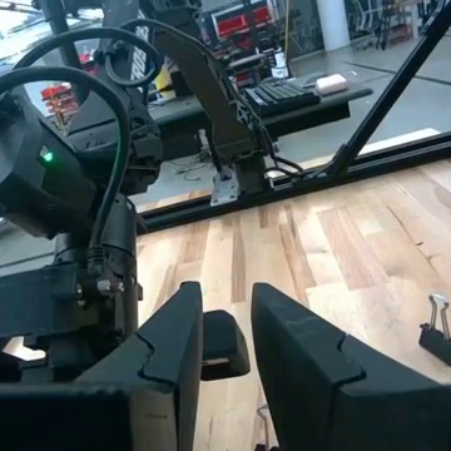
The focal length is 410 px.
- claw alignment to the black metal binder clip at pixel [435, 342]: 187 mm right; 141 mm down.
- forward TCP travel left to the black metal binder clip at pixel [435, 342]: 178 mm.
